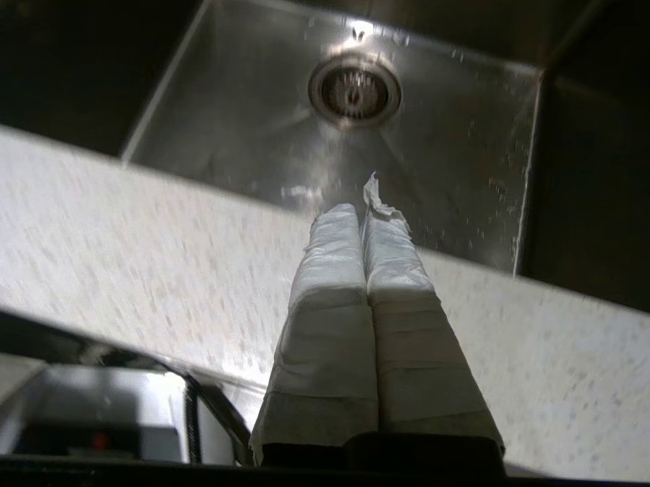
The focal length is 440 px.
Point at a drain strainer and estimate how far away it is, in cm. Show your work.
Position in the image: (355, 93)
Endpoints: (309, 92), (400, 92)
Size in pixels = 400 − 309 = 91 px
Actual size ≈ 11.8 cm
Distance from the camera = focal length × actual size / size in pixels = 440 × 11.8 / 91 = 57.1 cm
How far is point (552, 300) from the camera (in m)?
0.25
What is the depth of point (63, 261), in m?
0.24
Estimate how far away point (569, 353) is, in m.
0.24
